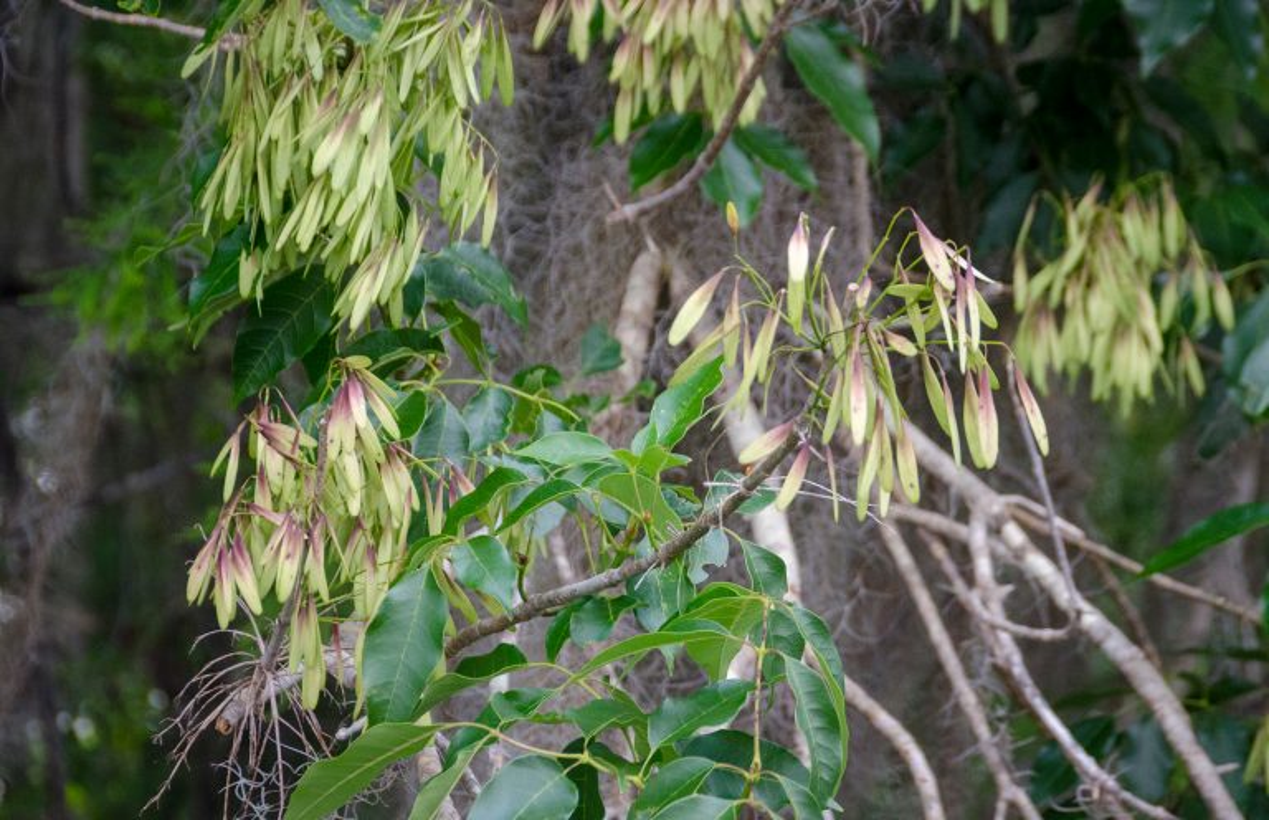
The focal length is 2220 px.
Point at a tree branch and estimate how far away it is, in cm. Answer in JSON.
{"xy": [627, 567], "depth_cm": 110.6}
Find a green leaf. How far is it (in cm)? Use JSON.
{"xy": [403, 647], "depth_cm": 111.4}
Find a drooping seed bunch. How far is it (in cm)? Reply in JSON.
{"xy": [865, 357], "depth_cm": 99.7}
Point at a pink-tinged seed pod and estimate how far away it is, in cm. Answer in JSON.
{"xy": [1031, 410], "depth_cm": 104.6}
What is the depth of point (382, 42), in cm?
120.5
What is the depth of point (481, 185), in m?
1.276
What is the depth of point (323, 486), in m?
1.170
